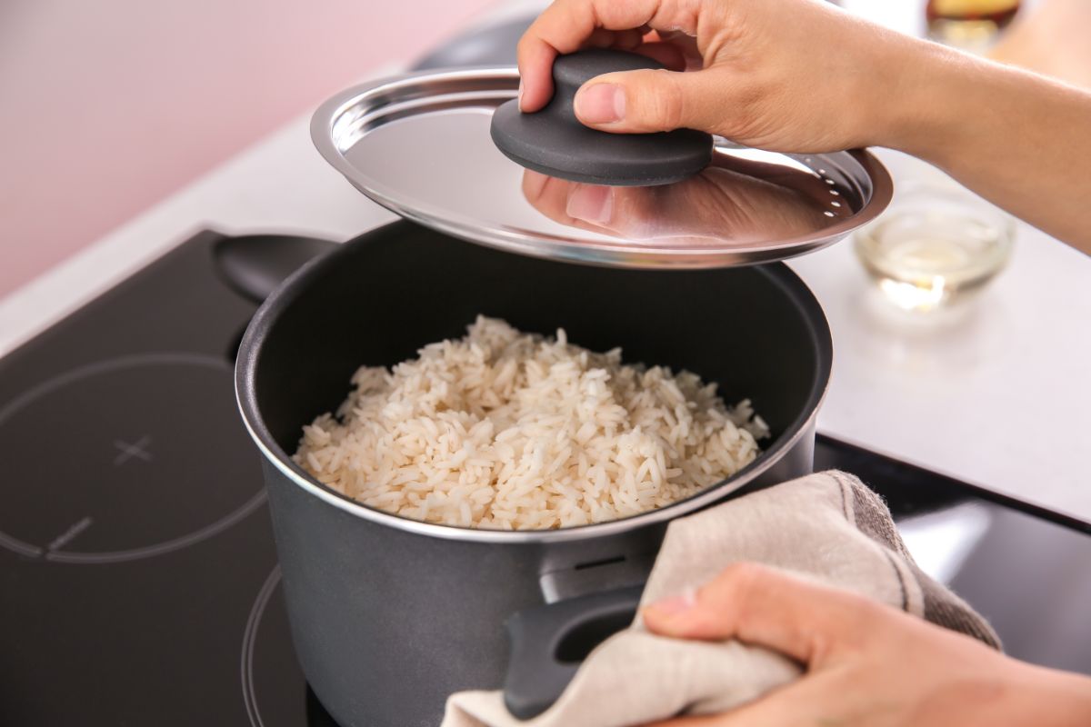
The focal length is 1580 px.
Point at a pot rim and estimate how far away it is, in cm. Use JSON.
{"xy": [484, 534], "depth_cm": 47.2}
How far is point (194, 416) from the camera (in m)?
0.736
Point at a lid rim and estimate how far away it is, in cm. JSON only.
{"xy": [577, 250], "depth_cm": 50.2}
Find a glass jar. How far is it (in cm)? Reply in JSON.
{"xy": [935, 246], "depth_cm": 80.6}
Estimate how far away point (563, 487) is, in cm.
56.0
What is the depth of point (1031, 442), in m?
0.732
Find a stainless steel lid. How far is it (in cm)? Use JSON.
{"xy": [582, 220], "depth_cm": 53.4}
